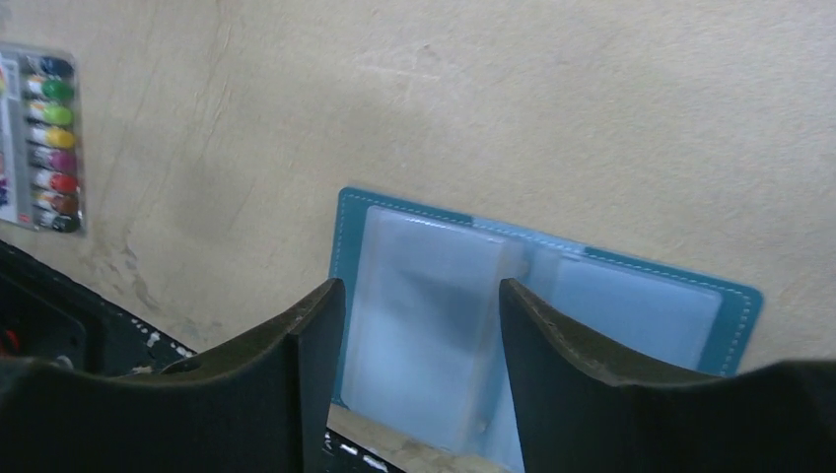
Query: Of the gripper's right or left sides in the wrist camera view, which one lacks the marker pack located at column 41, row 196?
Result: right
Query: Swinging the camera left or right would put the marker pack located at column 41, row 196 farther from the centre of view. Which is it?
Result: right
